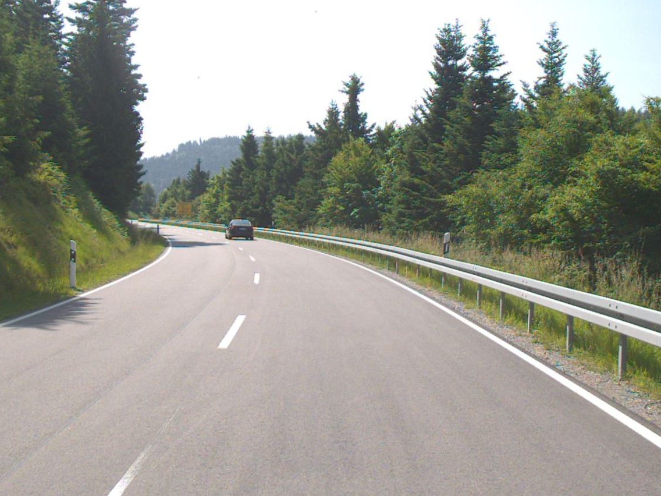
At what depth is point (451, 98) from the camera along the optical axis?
58.2 m

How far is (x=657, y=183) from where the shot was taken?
2758 cm

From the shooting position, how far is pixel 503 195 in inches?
1360

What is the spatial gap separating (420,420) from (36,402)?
3339 millimetres

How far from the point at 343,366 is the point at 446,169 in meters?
42.1

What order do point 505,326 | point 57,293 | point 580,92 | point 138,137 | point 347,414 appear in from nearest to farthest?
point 347,414
point 505,326
point 57,293
point 580,92
point 138,137

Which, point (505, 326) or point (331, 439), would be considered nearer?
point (331, 439)

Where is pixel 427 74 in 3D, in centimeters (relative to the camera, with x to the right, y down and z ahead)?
(626, -1063, 5988)

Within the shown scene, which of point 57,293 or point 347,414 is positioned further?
point 57,293

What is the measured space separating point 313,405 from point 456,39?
176 feet

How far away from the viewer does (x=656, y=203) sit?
28000 millimetres

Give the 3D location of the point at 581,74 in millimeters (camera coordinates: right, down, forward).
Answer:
(11739, -7724, 43505)

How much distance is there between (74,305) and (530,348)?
30.2 ft

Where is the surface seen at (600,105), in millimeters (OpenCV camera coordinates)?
(11469, -5786, 39619)

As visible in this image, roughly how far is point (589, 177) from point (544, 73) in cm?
2331

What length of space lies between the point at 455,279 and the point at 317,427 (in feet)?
47.1

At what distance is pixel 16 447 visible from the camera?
6446mm

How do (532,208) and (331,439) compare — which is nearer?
(331,439)

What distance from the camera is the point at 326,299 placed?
742 inches

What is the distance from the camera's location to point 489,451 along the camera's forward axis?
21.3 feet

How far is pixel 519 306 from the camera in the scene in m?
15.6

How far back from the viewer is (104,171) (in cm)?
6001

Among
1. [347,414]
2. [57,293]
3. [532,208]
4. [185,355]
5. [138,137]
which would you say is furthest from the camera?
[138,137]
